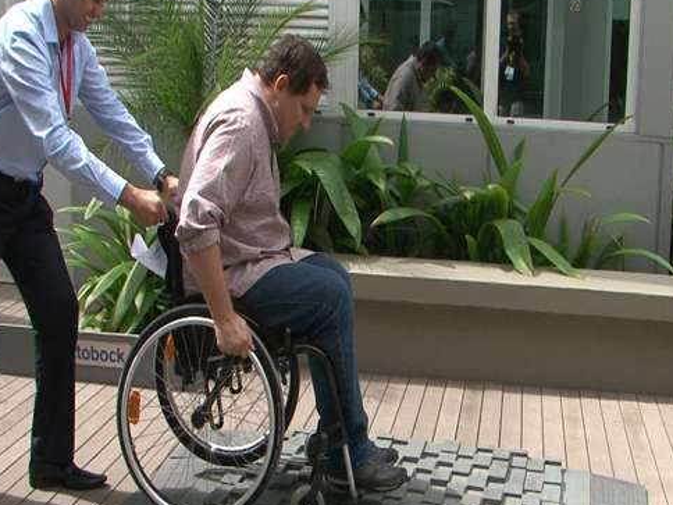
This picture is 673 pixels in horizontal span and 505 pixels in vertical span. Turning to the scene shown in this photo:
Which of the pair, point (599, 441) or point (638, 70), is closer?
point (599, 441)

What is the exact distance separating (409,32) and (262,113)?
302cm

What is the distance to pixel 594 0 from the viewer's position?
6030mm

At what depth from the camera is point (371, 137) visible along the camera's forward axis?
5.84 meters

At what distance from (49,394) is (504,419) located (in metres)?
1.91

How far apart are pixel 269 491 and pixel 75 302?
0.85 metres

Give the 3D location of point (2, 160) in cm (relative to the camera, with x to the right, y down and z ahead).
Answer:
(-99, -27, 358)

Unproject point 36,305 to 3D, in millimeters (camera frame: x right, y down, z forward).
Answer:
(-920, 163, 3704)

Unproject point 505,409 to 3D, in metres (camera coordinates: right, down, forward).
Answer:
(0.70, 0.65, 4.94)

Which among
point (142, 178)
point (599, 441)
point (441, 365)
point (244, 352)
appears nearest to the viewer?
point (244, 352)

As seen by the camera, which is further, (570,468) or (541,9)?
(541,9)

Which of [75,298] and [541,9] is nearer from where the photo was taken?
[75,298]

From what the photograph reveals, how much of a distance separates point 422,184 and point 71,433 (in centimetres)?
252

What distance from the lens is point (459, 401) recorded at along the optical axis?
503cm

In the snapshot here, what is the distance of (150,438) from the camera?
14.3 ft

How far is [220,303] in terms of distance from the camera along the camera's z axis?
3149 millimetres

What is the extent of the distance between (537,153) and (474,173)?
33 centimetres

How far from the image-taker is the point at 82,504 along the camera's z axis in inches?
148

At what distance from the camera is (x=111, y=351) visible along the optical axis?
390cm

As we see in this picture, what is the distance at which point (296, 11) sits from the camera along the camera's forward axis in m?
6.01

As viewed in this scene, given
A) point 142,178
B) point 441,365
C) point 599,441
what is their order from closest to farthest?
1. point 599,441
2. point 441,365
3. point 142,178

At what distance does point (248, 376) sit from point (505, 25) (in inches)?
123

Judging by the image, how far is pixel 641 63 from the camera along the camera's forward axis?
5.88 m
